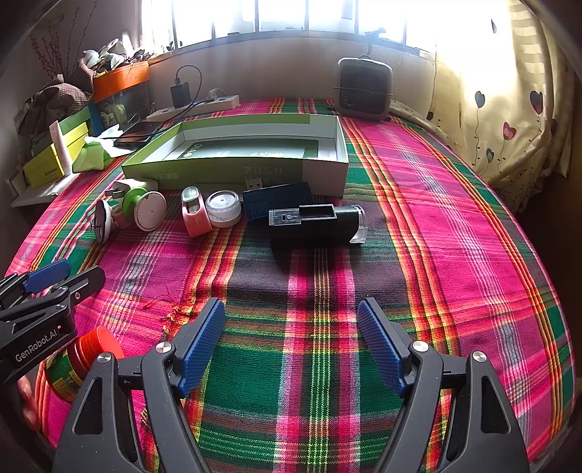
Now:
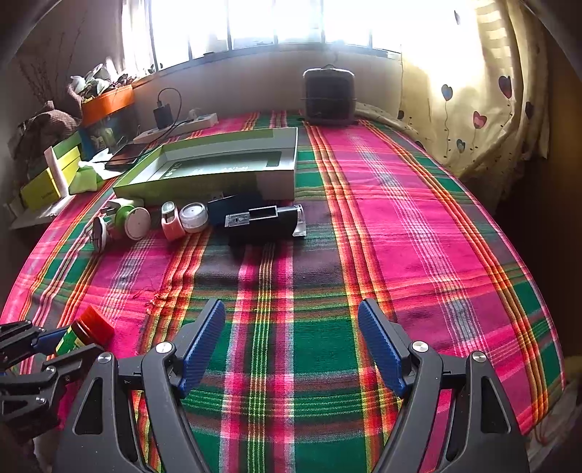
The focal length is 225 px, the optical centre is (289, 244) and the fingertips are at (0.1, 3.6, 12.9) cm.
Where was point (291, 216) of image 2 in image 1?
[351, 219]
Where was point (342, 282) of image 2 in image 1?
[407, 303]
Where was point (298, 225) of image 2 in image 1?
[359, 231]
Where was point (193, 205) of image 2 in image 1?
[223, 194]
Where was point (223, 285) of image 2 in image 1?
[266, 301]
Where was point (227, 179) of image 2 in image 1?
[260, 166]
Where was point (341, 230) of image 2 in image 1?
[399, 239]
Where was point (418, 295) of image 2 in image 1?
[476, 319]
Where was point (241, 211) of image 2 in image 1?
[287, 207]
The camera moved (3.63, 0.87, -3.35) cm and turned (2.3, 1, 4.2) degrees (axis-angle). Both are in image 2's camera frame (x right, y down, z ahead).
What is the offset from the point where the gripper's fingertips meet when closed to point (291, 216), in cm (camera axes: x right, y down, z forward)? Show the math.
Match in image 1: (351, 219)
Lens distortion: small
Corrected for the turn = (351, 219) rotated by (-2.3, -1, -4.2) degrees = (345, 224)
Disparity in x = 345 - 291 = 54 px
Pixels from centre = 345 - 289 = 56 px
Depth = (focal length × move right - pixels from centre × move ahead) / disparity = (225 × 3.63 - 56 × (-3.35)) / 54 = (816.75 - (-187.6)) / 54 = 1004.35 / 54 = 18.6 cm
Right of the camera = (x - centre x) × depth / focal length = (291 - 289) × 18.6 / 225 = 0.2 cm
Down from the camera = (y - centre y) × depth / focal length = (216 - 244) × 18.6 / 225 = -2.3 cm
From the fingertips = (right, down, depth) - fingertips = (0.2, -2.3, 18.6) - (0.1, 3.6, 12.9) = (0.1, -5.9, 5.7) cm
Would closing now pinch that exact spot? no
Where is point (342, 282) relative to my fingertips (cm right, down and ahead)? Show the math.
Match in image 1: (407, 303)
Lens distortion: too large to triangulate
Depth by eye ≈ 15.5 cm
Right of the camera ≈ 3.8 cm
Down from the camera ≈ 2.7 cm
From the fingertips = (right, down, depth) - fingertips = (3.8, 2.7, 15.5) - (0.1, 3.6, 12.9) = (3.7, -0.9, 2.6) cm
Would closing now pinch that exact spot? no
